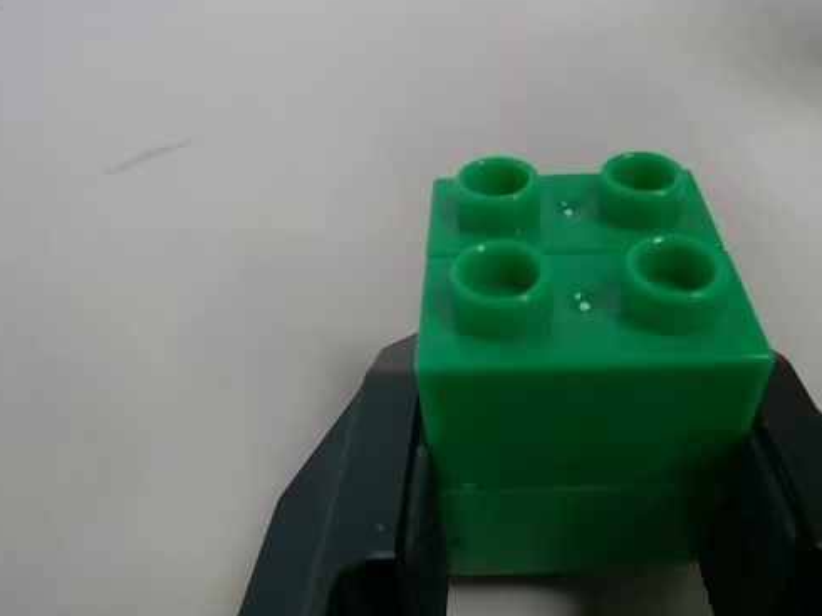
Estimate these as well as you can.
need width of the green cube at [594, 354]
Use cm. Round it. About 3 centimeters, judging by the image.
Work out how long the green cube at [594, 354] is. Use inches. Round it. I'd put the green cube at [594, 354] at 2 inches.
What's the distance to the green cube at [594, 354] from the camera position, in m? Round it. The depth is 0.06 meters.
